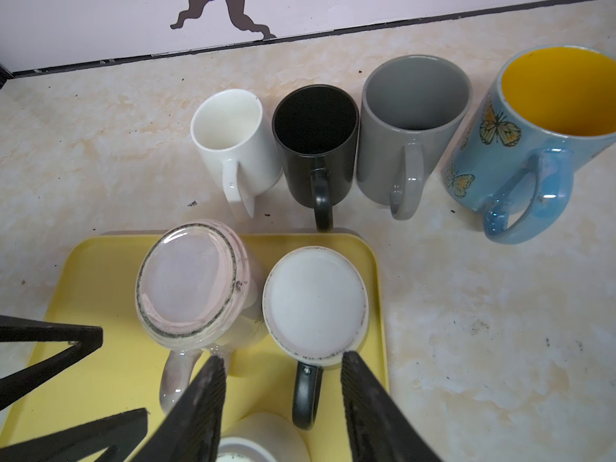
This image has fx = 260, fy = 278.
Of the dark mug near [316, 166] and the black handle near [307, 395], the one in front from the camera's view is the black handle.
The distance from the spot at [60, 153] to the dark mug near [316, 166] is 0.46 m.
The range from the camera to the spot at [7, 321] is 0.15 m.
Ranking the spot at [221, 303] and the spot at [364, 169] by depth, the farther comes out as the spot at [364, 169].
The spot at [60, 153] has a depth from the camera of 0.39 m.
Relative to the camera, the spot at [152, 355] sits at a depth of 0.26 m.
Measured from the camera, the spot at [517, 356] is 0.24 m away.
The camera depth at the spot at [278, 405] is 0.24 m.
